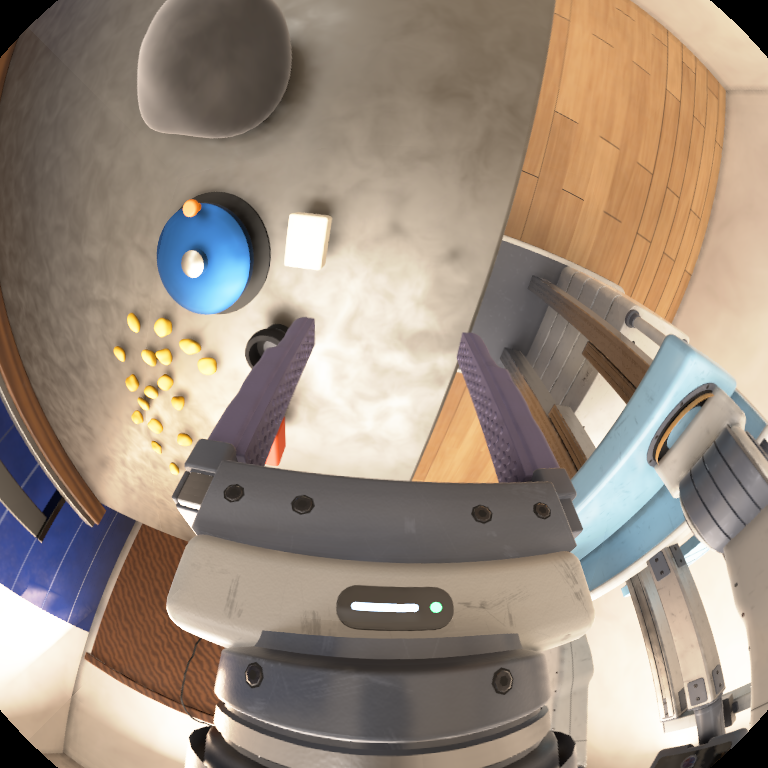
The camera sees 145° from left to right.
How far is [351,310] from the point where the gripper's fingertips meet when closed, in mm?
291

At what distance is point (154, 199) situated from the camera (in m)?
0.322

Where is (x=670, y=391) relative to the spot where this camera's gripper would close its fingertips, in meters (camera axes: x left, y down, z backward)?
(-0.285, 0.033, -0.042)

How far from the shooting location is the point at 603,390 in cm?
73.1

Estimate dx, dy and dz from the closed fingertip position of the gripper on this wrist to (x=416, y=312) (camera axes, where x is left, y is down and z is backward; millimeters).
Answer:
(-46, -80, -274)

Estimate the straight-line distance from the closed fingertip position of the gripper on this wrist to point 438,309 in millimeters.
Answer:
294

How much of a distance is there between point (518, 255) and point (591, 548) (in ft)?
2.937

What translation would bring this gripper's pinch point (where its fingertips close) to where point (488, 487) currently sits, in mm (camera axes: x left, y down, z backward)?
(-22, 49, 103)

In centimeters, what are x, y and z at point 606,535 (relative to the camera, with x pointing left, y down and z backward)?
(-37.5, 25.5, -37.0)

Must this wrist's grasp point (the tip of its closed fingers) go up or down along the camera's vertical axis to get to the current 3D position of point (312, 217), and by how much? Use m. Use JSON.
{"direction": "up", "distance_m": 0.174}

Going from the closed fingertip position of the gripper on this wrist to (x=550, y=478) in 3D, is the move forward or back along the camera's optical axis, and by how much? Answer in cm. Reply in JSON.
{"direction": "back", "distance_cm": 8.9}

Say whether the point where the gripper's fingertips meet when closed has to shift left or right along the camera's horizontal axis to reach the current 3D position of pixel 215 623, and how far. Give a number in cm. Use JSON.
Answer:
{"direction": "left", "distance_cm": 2.9}

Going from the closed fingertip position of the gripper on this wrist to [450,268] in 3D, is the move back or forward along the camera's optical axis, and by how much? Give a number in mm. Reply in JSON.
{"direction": "forward", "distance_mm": 234}

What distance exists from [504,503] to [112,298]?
691 mm

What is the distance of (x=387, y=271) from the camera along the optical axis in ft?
1.332

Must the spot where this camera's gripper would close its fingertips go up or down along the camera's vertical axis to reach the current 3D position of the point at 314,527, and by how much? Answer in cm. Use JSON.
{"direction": "down", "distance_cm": 5.3}

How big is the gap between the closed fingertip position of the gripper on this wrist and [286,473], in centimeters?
11.6

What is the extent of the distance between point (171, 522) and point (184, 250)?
1.091 meters

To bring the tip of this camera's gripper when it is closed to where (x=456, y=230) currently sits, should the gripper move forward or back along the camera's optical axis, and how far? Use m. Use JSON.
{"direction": "forward", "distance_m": 0.203}

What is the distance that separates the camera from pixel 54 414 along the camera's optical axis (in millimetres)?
618
